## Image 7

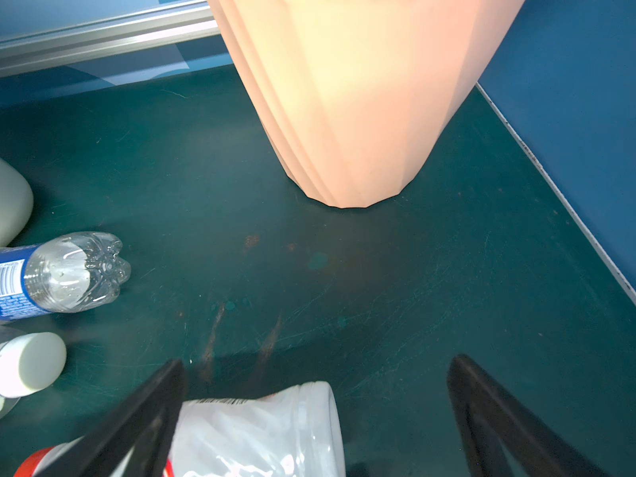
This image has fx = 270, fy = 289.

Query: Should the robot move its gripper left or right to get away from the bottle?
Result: right
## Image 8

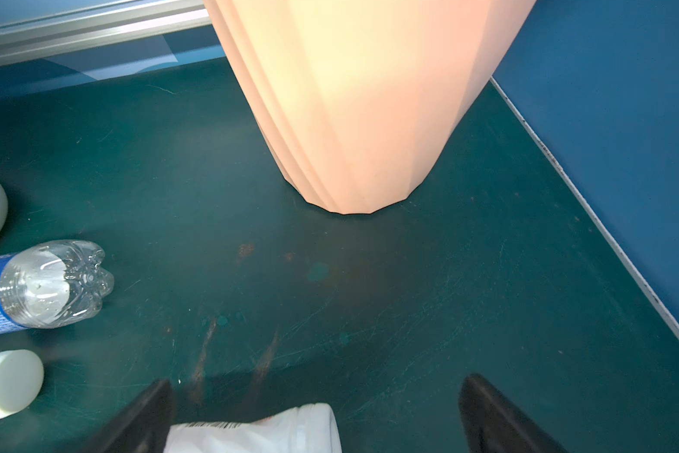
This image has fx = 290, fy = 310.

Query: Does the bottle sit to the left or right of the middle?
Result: left
